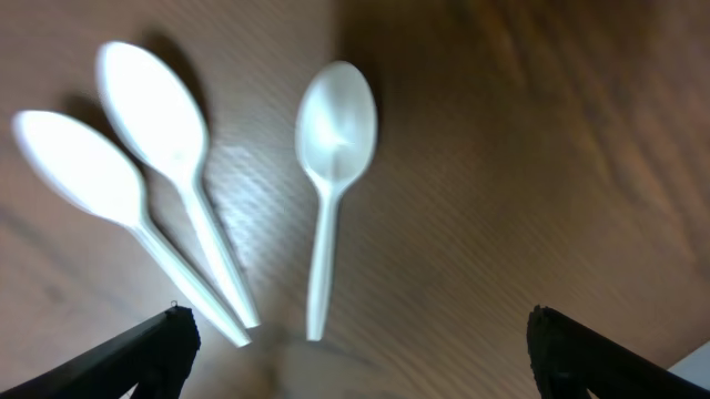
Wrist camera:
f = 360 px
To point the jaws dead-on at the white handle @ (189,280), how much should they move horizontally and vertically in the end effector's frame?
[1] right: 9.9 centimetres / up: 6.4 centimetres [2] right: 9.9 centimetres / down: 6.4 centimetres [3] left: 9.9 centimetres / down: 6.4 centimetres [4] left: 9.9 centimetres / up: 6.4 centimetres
3
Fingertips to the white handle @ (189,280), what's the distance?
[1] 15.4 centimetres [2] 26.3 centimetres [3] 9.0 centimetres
1
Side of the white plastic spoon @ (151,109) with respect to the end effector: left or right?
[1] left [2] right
1
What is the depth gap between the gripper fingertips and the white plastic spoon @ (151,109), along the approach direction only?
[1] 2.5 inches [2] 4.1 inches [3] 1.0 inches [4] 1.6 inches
2
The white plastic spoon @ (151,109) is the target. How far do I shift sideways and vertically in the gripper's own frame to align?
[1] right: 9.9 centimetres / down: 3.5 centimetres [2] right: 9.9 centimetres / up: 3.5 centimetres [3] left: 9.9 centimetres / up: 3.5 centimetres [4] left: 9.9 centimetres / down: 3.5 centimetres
3
